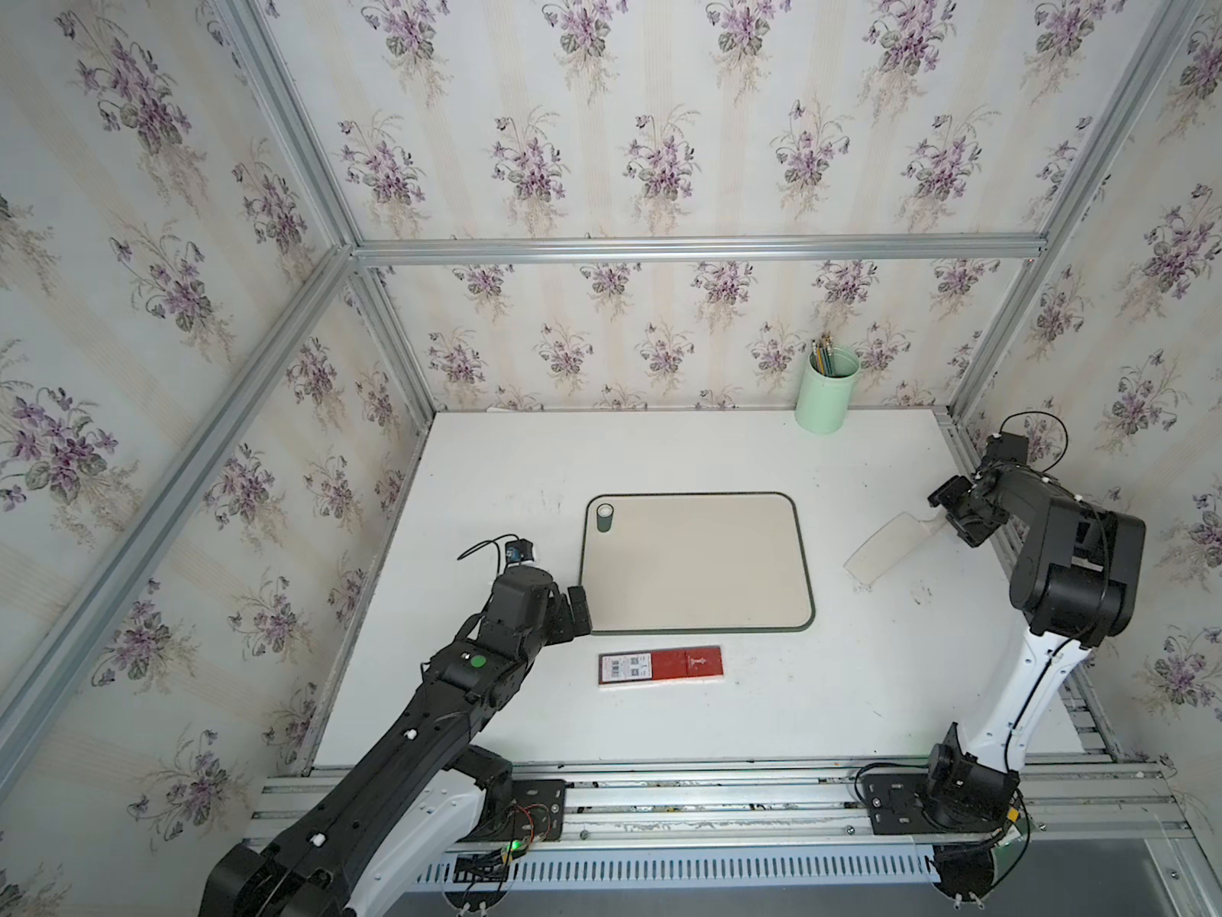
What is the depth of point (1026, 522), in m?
0.671
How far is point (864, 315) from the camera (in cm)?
111.0
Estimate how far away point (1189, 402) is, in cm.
76.0
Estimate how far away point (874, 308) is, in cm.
109.6
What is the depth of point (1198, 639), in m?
0.742
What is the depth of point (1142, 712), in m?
0.812
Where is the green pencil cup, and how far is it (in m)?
(822, 404), 1.144 m
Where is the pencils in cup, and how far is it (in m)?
(821, 357), 1.110 m
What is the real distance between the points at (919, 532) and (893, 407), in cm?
36.4
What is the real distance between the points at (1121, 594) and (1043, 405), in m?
0.582
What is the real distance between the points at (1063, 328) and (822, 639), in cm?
68.3
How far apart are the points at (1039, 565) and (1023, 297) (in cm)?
68.5
